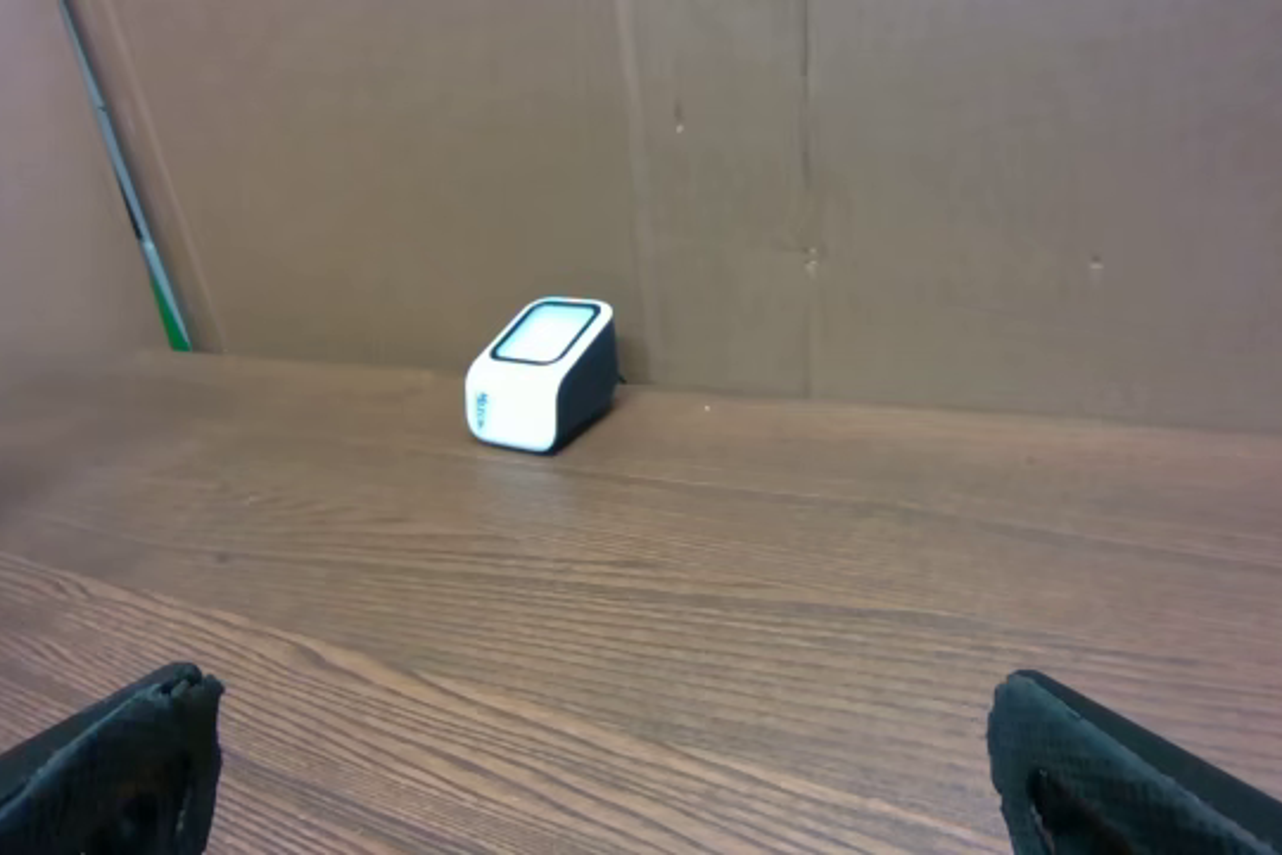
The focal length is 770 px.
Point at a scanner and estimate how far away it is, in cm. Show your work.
Location: (542, 376)
Endpoints: (466, 382), (617, 371)
Size in pixels = √((617 − 466)² + (382 − 371)²) = 151 px
True size ≈ 12.3 cm
Distance from the camera = focal length × true size / size in pixels = 770 × 12.3 / 151 = 62.7 cm
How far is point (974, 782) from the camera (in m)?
0.296
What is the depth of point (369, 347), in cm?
86.9
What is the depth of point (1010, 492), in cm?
48.2
